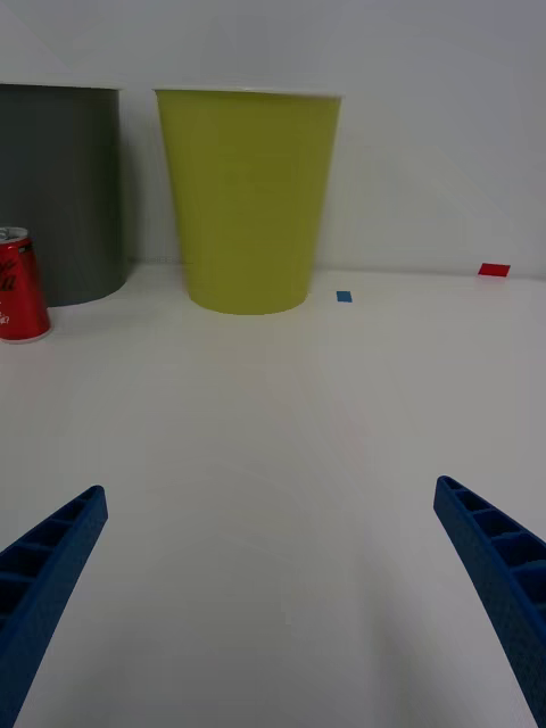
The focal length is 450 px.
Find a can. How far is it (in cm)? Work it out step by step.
Pixel: (21, 286)
Edges: (25, 229), (25, 339)
Apparent size = 339 - 229 = 110 px
Actual size ~ 10.9 cm
Depth = focal length * actual size / apparent size = 450 * 10.9 / 110 = 44.6 cm
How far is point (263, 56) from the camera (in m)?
0.544
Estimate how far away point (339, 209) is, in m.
0.645
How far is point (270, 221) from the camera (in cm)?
47.7
